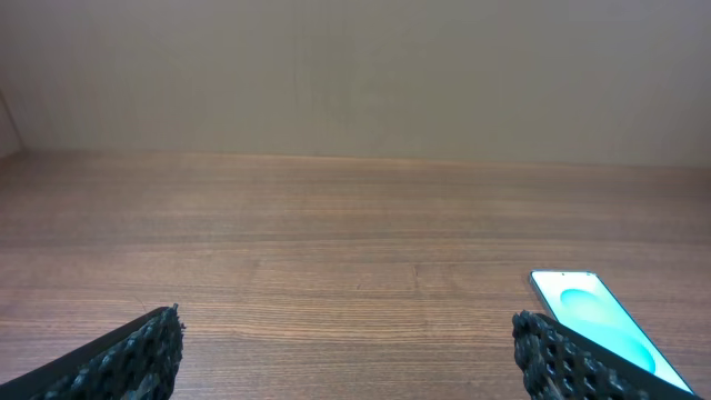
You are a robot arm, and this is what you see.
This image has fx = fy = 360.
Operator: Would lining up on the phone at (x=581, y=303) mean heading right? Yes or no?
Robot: Yes
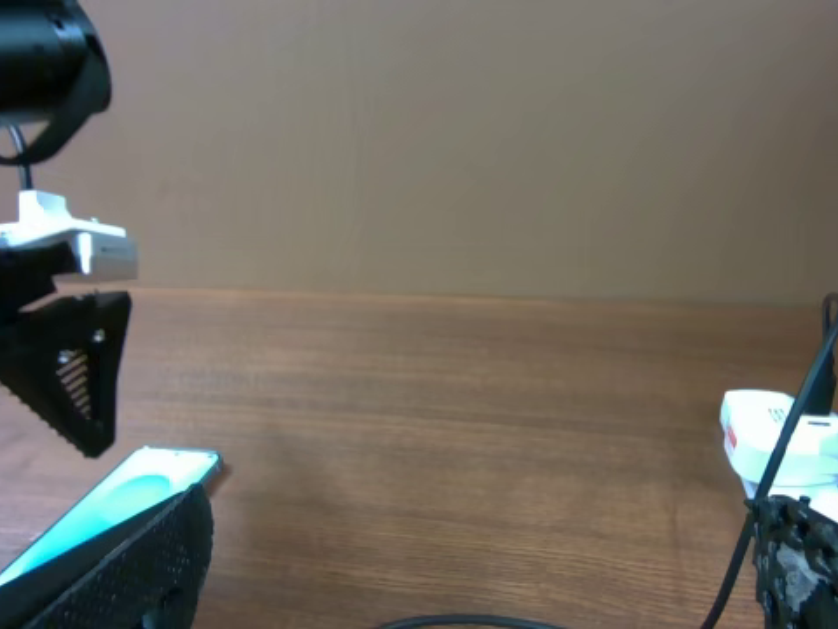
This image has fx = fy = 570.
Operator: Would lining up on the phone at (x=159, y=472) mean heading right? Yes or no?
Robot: No
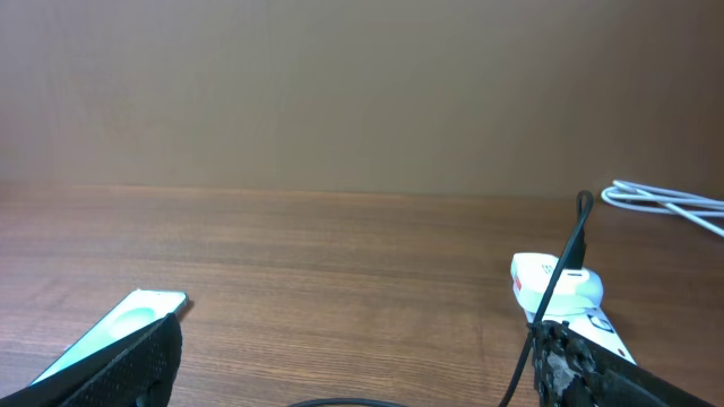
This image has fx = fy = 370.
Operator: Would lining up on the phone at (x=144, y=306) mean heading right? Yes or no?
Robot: No
